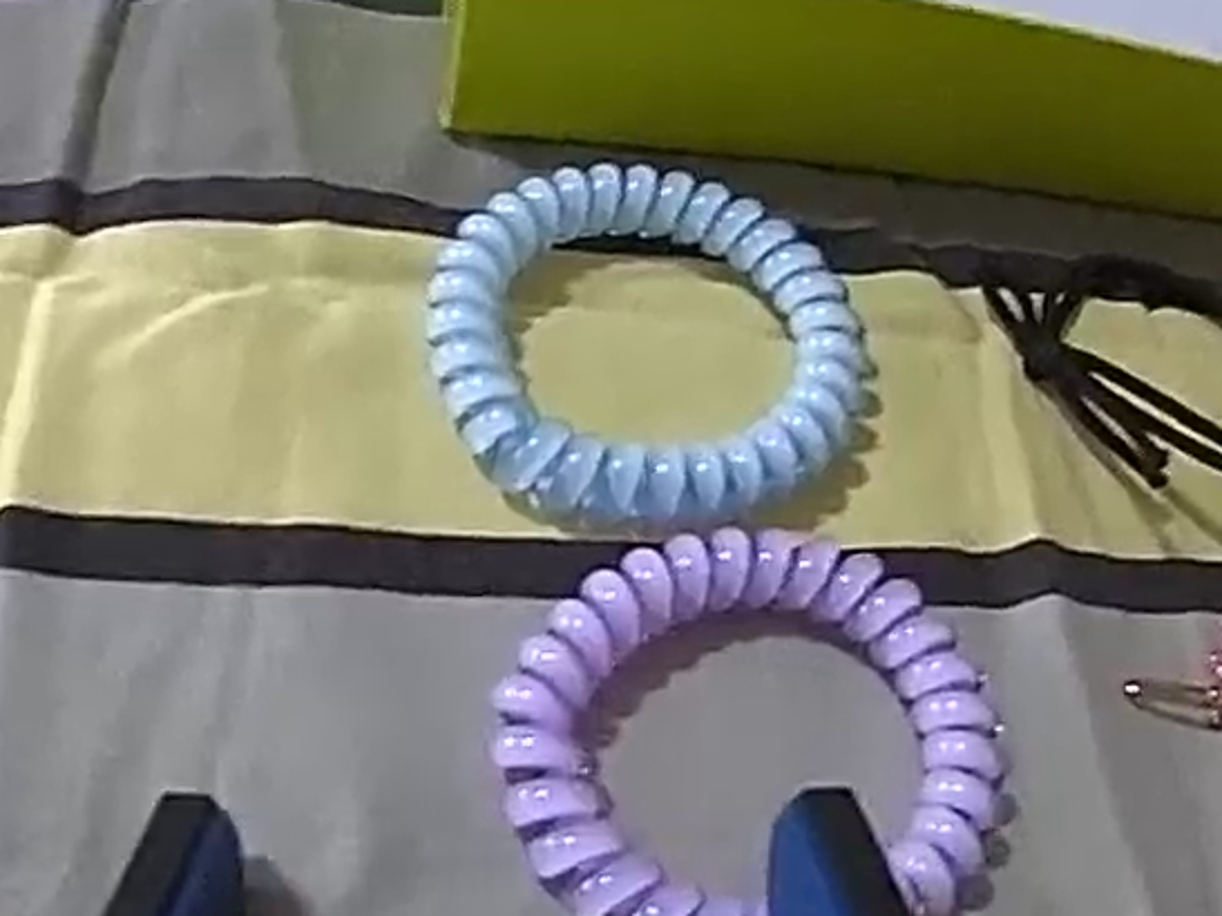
The blue coil less wide than 9cm?
Answer:
yes
Which sits closer to the camera, the blue coil or the lime-green tray, in this frame?
Answer:
In this photo, of the blue coil and the lime-green tray, the one closer to the camera is the blue coil.
